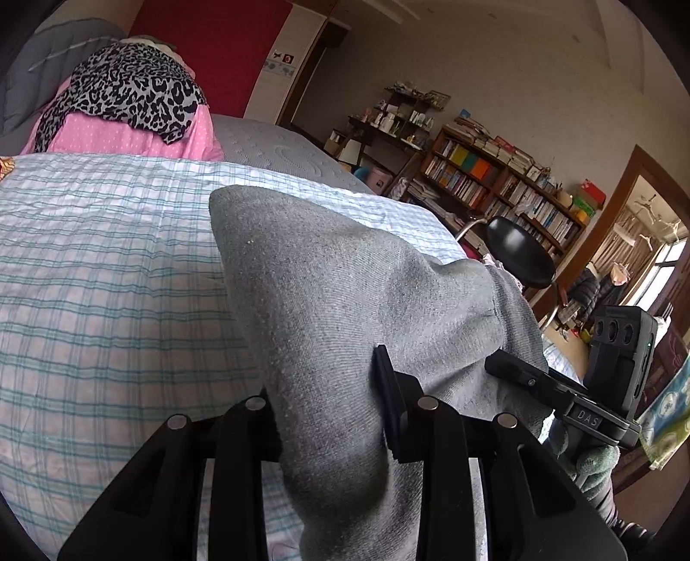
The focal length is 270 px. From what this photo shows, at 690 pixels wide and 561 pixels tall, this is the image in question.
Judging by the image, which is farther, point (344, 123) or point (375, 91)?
point (344, 123)

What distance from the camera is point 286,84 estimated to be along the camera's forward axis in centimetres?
289.0

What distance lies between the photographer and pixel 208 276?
30.0 cm

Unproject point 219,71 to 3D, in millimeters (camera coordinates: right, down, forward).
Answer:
(-1412, -2451, 2069)

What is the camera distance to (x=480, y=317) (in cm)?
17.2

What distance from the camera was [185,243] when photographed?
0.326 metres

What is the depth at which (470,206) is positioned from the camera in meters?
2.137

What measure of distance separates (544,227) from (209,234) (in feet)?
7.304

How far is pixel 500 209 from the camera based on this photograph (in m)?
1.903

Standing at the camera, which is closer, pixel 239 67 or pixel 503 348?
pixel 503 348

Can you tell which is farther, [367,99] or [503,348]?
[367,99]

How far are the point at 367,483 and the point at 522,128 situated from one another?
108.25 inches

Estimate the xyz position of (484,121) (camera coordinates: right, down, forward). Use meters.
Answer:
(1.421, -1.627, 1.988)

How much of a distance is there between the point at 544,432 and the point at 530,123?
2569mm

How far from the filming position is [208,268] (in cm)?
31.0

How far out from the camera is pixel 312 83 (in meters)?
4.280

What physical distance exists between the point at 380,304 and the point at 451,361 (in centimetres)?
6.1
